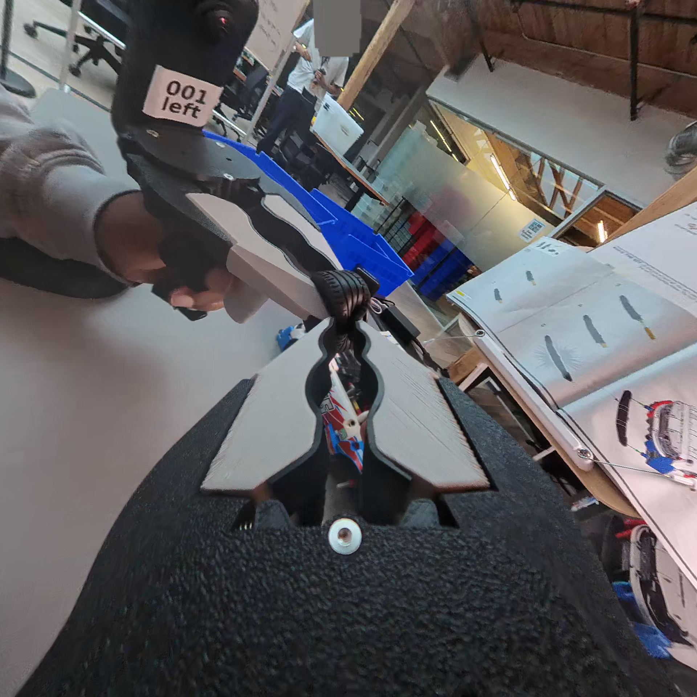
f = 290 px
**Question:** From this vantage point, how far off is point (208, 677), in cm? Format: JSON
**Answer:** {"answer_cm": 3.8}

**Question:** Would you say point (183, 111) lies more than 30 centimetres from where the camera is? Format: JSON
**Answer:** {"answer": false}

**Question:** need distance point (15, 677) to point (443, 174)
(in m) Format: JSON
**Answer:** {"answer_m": 5.954}

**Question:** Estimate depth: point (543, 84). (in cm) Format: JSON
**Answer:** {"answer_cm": 394.4}

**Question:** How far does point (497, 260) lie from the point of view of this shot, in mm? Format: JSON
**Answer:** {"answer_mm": 4050}

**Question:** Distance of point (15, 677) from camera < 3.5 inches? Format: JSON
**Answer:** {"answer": false}

